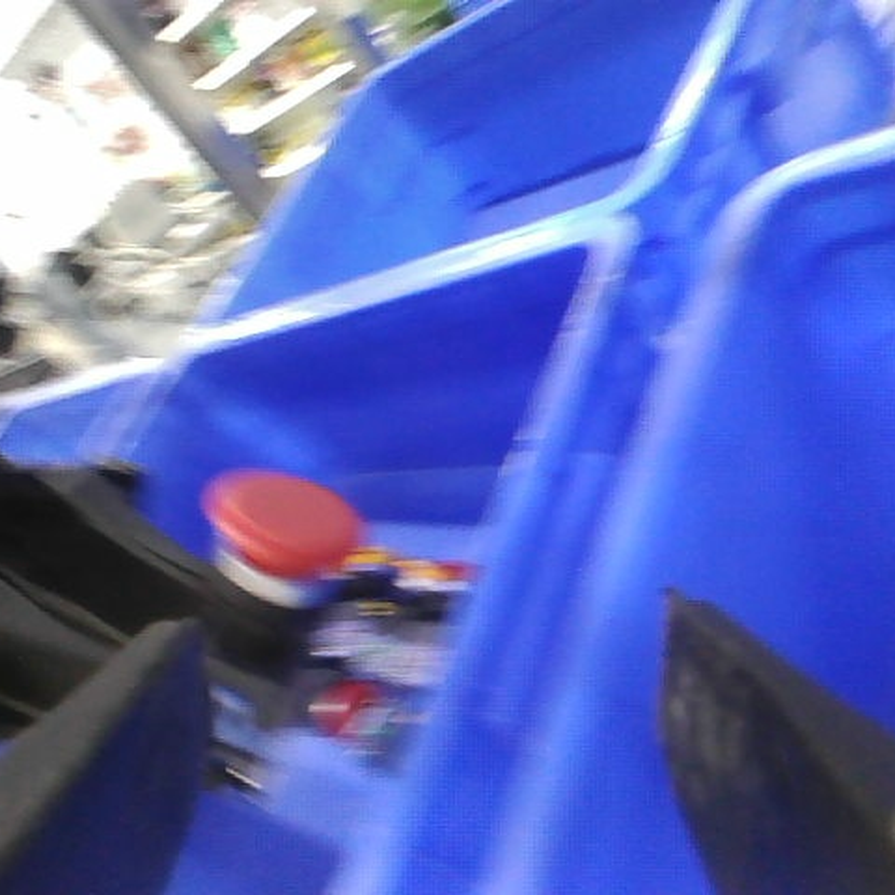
Would the hand remain short of the red button located at 288,523 following a 5 cm forward move along its axis?
yes
gripper has to go right for the red button located at 288,523?
no
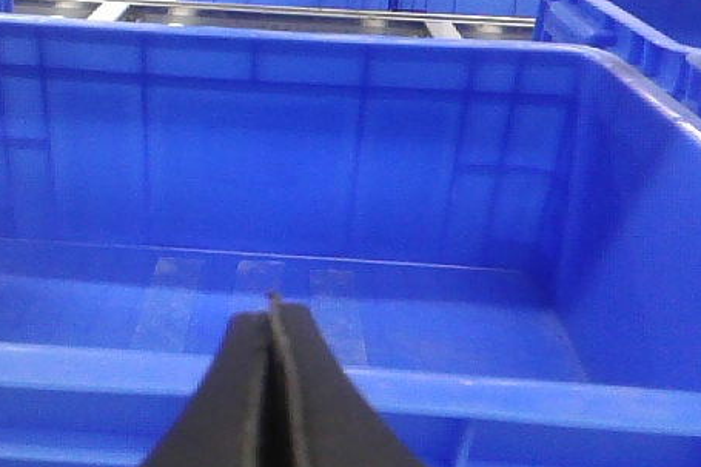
Would the hand remain short of the blue bin located at 30,213 following a 20 cm forward move along its axis?
yes
gripper has to go right for the blue bin located at 30,213?
no
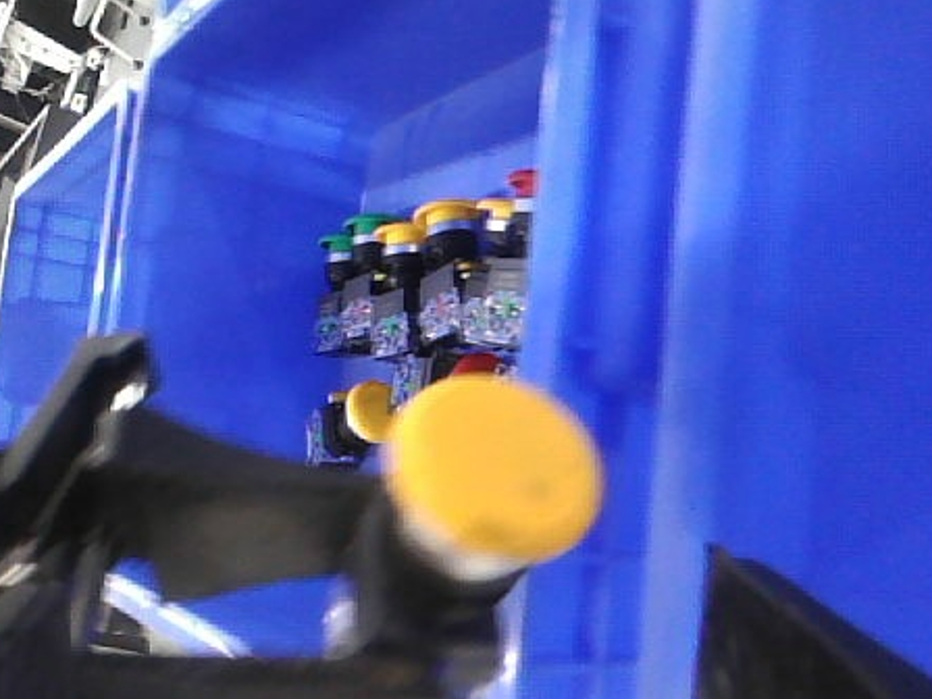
Would the hand remain short of the yellow-capped push button located at 498,475 following a 8 cm forward move along its axis?
no
gripper has to go right for the yellow-capped push button located at 498,475?
yes
